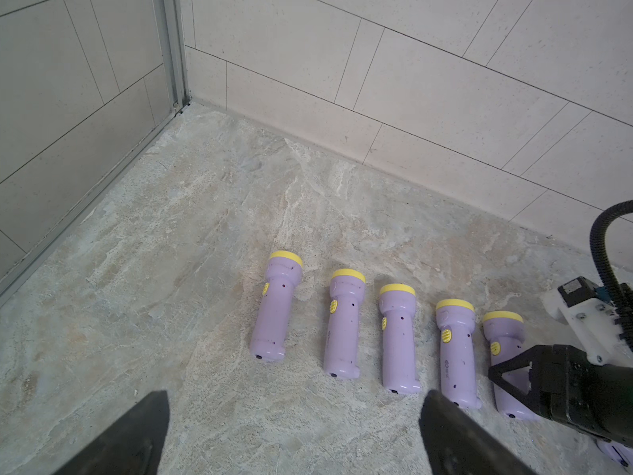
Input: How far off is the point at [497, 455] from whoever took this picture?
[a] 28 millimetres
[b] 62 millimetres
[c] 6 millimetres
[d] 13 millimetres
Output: b
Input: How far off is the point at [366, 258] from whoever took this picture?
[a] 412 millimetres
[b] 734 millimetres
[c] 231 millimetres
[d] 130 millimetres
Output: a
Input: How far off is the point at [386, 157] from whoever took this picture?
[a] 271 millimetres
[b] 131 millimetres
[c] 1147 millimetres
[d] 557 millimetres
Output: d
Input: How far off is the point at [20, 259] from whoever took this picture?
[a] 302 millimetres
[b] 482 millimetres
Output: a
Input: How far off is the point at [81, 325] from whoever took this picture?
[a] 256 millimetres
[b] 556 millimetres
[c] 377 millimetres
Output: a
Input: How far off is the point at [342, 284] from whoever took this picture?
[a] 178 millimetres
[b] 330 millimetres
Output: b
